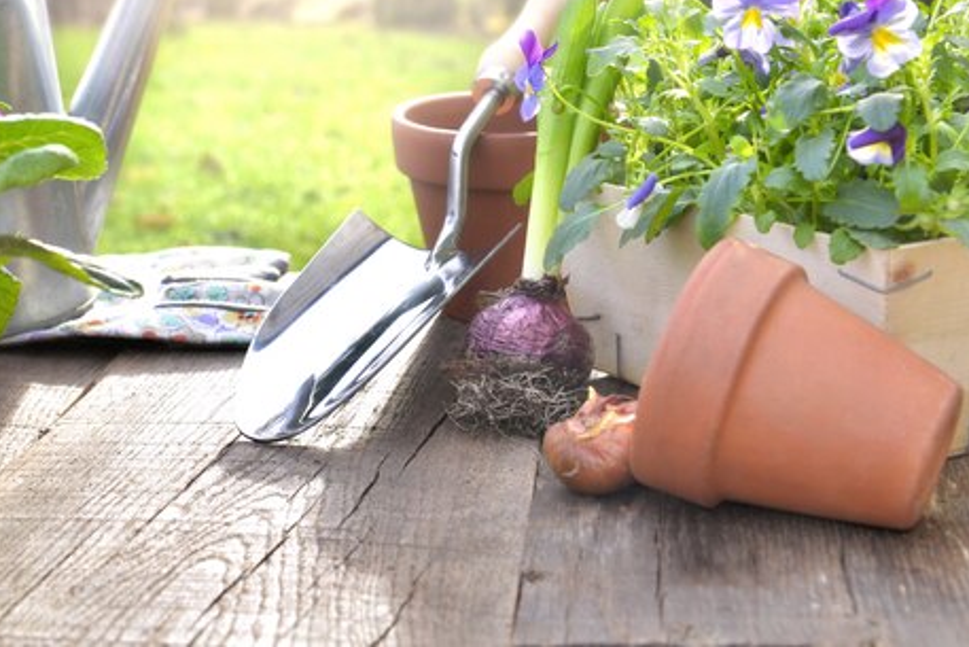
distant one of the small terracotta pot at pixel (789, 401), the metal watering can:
the metal watering can
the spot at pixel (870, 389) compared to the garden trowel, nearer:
the spot at pixel (870, 389)
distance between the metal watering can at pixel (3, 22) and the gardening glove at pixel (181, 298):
6.3 inches
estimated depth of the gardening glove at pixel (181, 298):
48.7 inches
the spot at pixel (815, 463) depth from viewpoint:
38.6 inches
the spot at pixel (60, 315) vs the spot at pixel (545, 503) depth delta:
8.4 inches
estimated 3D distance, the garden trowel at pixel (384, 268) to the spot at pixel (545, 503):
7.8 inches
